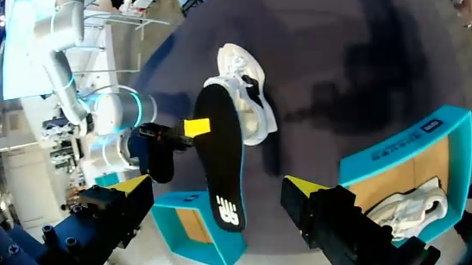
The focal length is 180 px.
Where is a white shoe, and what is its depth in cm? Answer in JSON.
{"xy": [241, 76], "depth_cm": 45.5}
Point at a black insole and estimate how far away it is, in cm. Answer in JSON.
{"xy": [220, 147], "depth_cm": 27.0}
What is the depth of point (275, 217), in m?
0.505
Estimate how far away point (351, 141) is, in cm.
36.4
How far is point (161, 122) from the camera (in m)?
0.791
